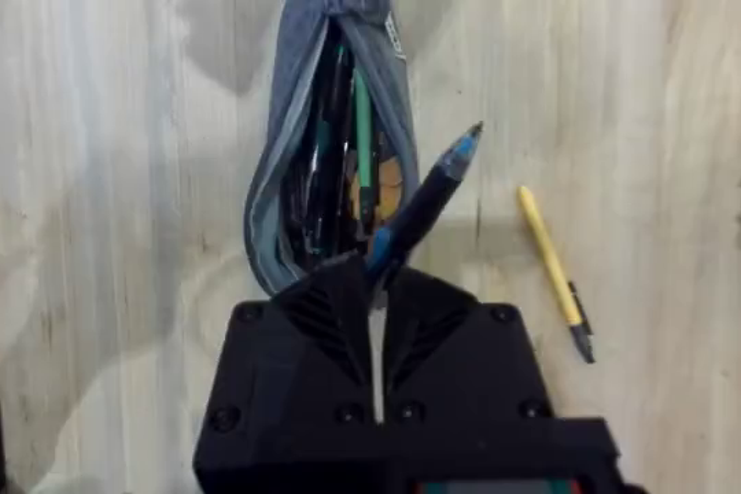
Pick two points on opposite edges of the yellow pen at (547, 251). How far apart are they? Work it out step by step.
Actual span: about 14.4 cm
Edge pixels: (522, 186), (592, 362)
Span in pixels = sqrt((592 - 522)^2 + (362 - 186)^2) = 189 px
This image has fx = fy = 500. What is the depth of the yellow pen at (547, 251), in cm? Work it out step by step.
Distance from the camera = focal length * actual span / span in pixels = 500 * 14.4 / 189 = 38.1 cm
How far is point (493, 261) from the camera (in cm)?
38.2
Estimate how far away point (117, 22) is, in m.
0.370
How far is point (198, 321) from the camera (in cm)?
39.0
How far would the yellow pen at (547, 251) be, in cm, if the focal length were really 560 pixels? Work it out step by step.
Distance from the camera = focal length * actual span / span in pixels = 560 * 14.4 / 189 = 42.7 cm
